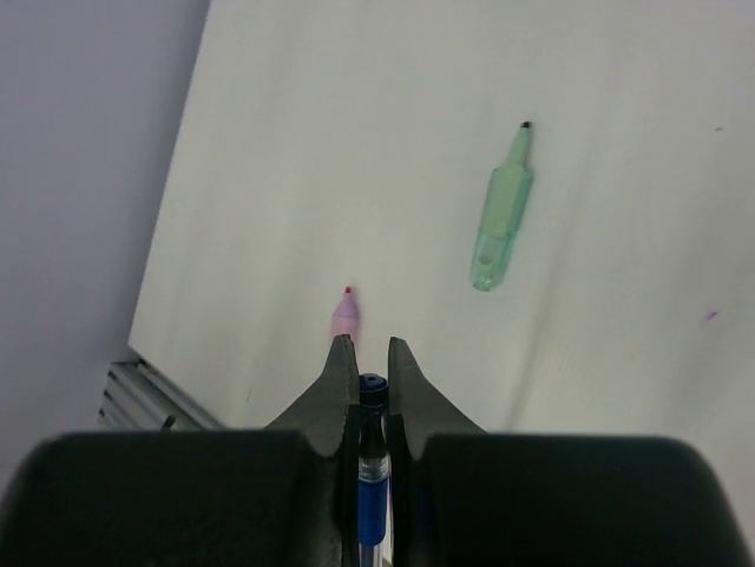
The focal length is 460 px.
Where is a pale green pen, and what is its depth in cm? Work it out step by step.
Location: (512, 177)
Edge pixels: (479, 290), (528, 122)
Span in the image = sqrt((528 - 479)**2 + (290 - 122)**2) = 175 px
Real span ~ 11.6 cm
Depth = focal length * real span / span in the image = 460 * 11.6 / 175 = 30.5 cm
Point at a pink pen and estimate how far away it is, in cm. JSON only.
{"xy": [345, 324], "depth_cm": 38.2}
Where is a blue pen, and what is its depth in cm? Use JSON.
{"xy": [373, 386], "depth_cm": 12.8}
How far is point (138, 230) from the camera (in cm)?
64.2
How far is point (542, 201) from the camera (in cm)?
30.0
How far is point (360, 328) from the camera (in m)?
0.382
